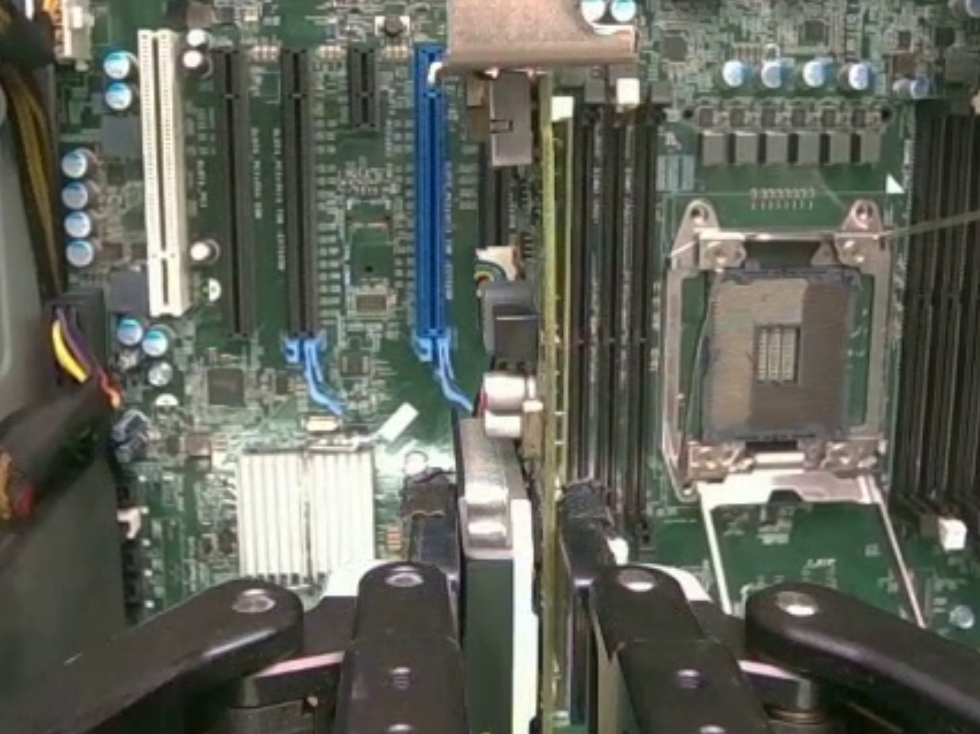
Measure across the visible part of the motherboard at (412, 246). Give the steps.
Real size ≈ 27.4 cm
Opposite edges: (70, 246), (919, 246)
Size in pixels = 919 - 70 = 849 px
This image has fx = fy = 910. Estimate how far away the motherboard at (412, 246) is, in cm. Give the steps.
Distance = focal length × real size / size in pixels = 910 × 27.4 / 849 = 29.4 cm
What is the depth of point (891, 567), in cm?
31.7
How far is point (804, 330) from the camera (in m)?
0.30
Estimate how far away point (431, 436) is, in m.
0.30
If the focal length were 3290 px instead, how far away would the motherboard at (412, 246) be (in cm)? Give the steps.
Distance = focal length × real size / size in pixels = 3290 × 27.4 / 849 = 106.2 cm
